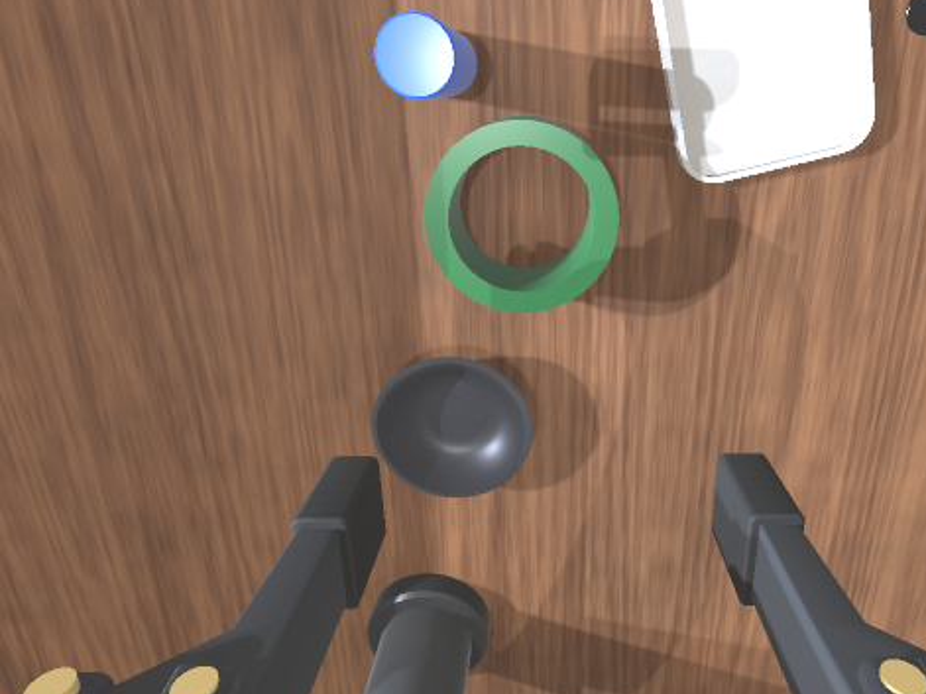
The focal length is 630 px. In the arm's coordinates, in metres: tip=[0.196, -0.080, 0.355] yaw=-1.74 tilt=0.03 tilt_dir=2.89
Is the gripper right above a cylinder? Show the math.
Cylinder: at (423, 57)
Going straight down, the gripper lands at: (547, 214)
Error right in the picture ≈ -0.052 m
Error up in the picture ≈ 0.082 m
Picture right, in the arm's axes = (cos(yaw), sin(yaw)) = (cos(-1.74), sin(-1.74)) = (-0.168, -0.986)
Picture up, in the arm's axes = (-sin(yaw), cos(yaw)) = (0.986, -0.168)
Move = error right × picture right + error up × picture up = -0.052 × (-0.168, -0.986) + 0.082 × (0.986, -0.168) = (0.090, 0.037) m
Target = tip + move = (0.196, -0.080) + (0.090, 0.037) = (0.286, -0.043) m
Distance to move = √(0.090² + 0.037²) = 0.097 m
Lined up (within 0.02 m)? 0.097 ≥ 0.02, so no
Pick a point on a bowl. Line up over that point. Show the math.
Bowl: at (453, 427)
Going straight down, the gripper lands at: (547, 214)
Error right in the picture ≈ -0.065 m
Error up in the picture ≈ -0.141 m
Picture right, in the arm's axes = (cos(yaw), sin(yaw)) = (cos(-1.74), sin(-1.74)) = (-0.168, -0.986)
Picture up, in the arm's axes = (-sin(yaw), cos(yaw)) = (0.986, -0.168)
Move = error right × picture right + error up × picture up = -0.065 × (-0.168, -0.986) + (-0.141) × (0.986, -0.168) = (-0.128, 0.088) m
Target = tip + move = (0.196, -0.080) + (-0.128, 0.088) = (0.068, 0.008) m
Distance to move = √((-0.128)² + 0.088²) = 0.155 m
Lined up to begin with (within 0.02 m)? 0.155 ≥ 0.02, so no
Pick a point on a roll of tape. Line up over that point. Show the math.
Roll of tape: at (500, 276)
Going straight down, the gripper lands at: (547, 214)
Error right in the picture ≈ -0.027 m
Error up in the picture ≈ -0.030 m
Picture right, in the arm's axes = (cos(yaw), sin(yaw)) = (cos(-1.74), sin(-1.74)) = (-0.168, -0.986)
Picture up, in the arm's axes = (-sin(yaw), cos(yaw)) = (0.986, -0.168)
Move = error right × picture right + error up × picture up = -0.027 × (-0.168, -0.986) + (-0.030) × (0.986, -0.168) = (-0.025, 0.032) m
Target = tip + move = (0.196, -0.080) + (-0.025, 0.032) = (0.171, -0.048) m
Distance to move = √((-0.025)² + 0.032²) = 0.041 m
Lined up to begin with (within 0.02 m)? 0.041 ≥ 0.02, so no
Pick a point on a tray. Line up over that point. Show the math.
Tray: at (765, 32)
Going straight down, the gripper lands at: (547, 214)
Error right in the picture ≈ 0.116 m
Error up in the picture ≈ 0.097 m
Picture right, in the arm's axes = (cos(yaw), sin(yaw)) = (cos(-1.74), sin(-1.74)) = (-0.168, -0.986)
Picture up, in the arm's axes = (-sin(yaw), cos(yaw)) = (0.986, -0.168)
Move = error right × picture right + error up × picture up = 0.116 × (-0.168, -0.986) + 0.097 × (0.986, -0.168) = (0.076, -0.131) m
Target = tip + move = (0.196, -0.080) + (0.076, -0.131) = (0.272, -0.211) m
Distance to move = √(0.076² + (-0.131)²) = 0.151 m
Lined up to begin with (within 0.02 m)? 0.151 ≥ 0.02, so no
